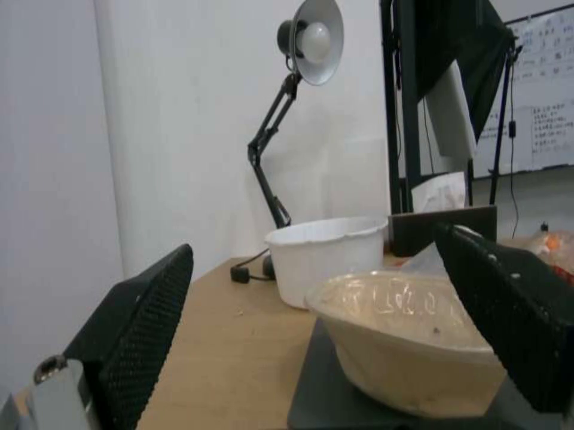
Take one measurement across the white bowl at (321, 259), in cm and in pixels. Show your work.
Actual size ≈ 18.1 cm
Edge pixels: (275, 273), (383, 243)
Apparent size = √((383 − 275)² + (273 − 243)²) = 112 px
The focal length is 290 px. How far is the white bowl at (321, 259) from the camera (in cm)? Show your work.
Distance from the camera = focal length × actual size / apparent size = 290 × 18.1 / 112 = 46.9 cm
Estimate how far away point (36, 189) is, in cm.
72.7
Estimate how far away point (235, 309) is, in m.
0.530
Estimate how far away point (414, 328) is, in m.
0.304
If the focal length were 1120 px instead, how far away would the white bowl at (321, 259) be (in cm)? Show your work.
Distance from the camera = focal length × actual size / apparent size = 1120 × 18.1 / 112 = 181.0 cm
